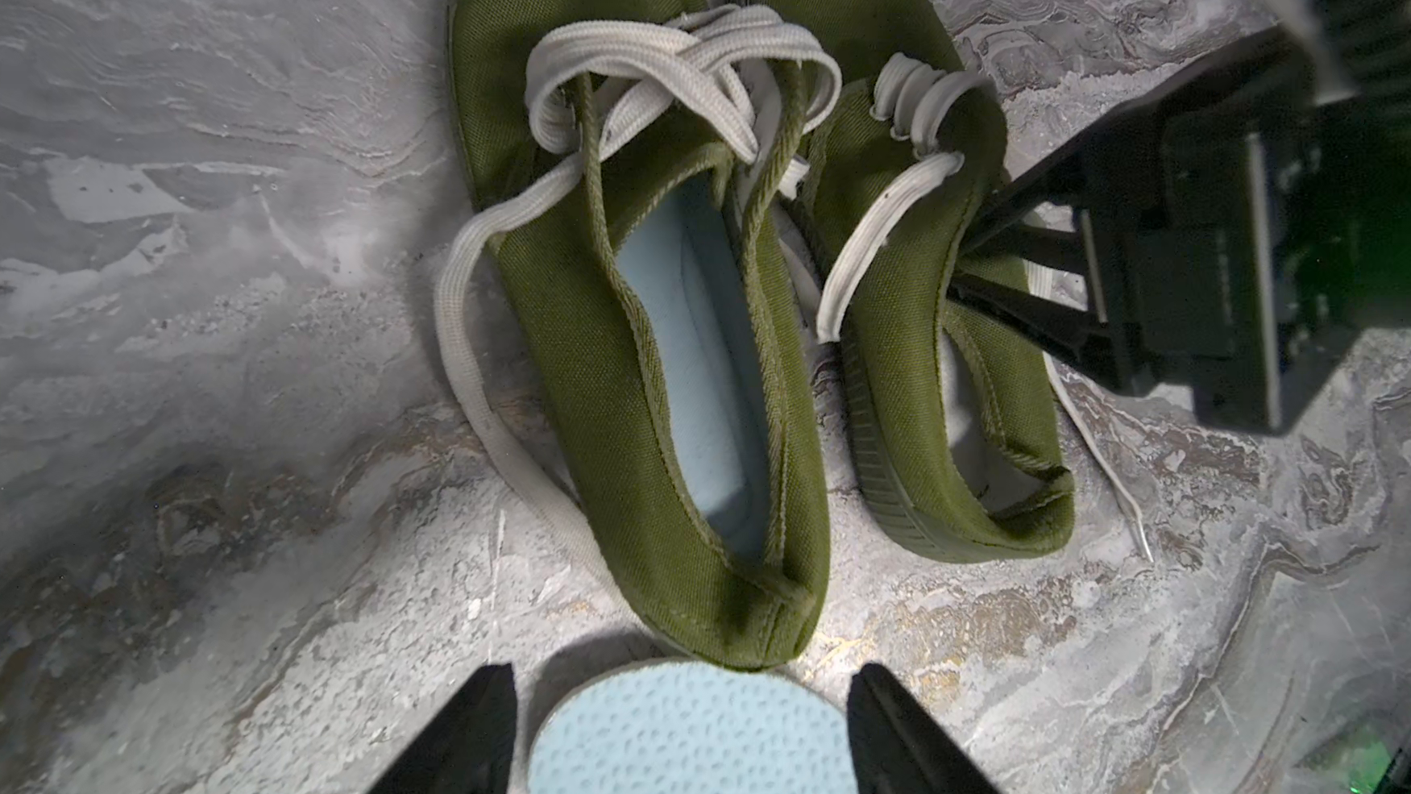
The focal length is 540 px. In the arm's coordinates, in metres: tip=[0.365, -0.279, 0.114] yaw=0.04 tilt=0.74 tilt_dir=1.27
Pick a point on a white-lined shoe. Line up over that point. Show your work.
White-lined shoe: pixel (911, 313)
Going straight down, the gripper lands at: (602, 611)
Offset right in the image ≈ 0.090 m
Offset up in the image ≈ 0.090 m
Image right, in the arm's axes = (cos(yaw), sin(yaw)) = (cos(0.04), sin(0.04)) = (0.999, 0.040)
Image up, in the arm's axes = (-sin(yaw), cos(yaw)) = (-0.040, 0.999)
Move = offset right × image right + offset up × image up = 0.090 × (0.999, 0.040) + 0.090 × (-0.040, 0.999) = (0.086, 0.094) m
Target = tip + move = (0.365, -0.279) + (0.086, 0.094) = (0.451, -0.185) m
Length of the move = √(0.086² + 0.094²) = 0.127 m
Already lined up (within 0.02 m)? 0.127 ≥ 0.02, so no
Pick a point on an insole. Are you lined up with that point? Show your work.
Insole: pixel (695, 780)
Going straight down, the gripper lands at: (602, 611)
Offset right in the image ≈ 0.034 m
Offset up in the image ≈ -0.053 m
Image right, in the arm's axes = (cos(yaw), sin(yaw)) = (cos(0.04), sin(0.04)) = (0.999, 0.040)
Image up, in the arm's axes = (-sin(yaw), cos(yaw)) = (-0.040, 0.999)
Move = offset right × image right + offset up × image up = 0.034 × (0.999, 0.040) + (-0.053) × (-0.040, 0.999) = (0.036, -0.052) m
Target = tip + move = (0.365, -0.279) + (0.036, -0.052) = (0.401, -0.331) m
Length of the move = √(0.036² + (-0.052)²) = 0.063 m
Lined up (within 0.02 m)? 0.063 ≥ 0.02, so no
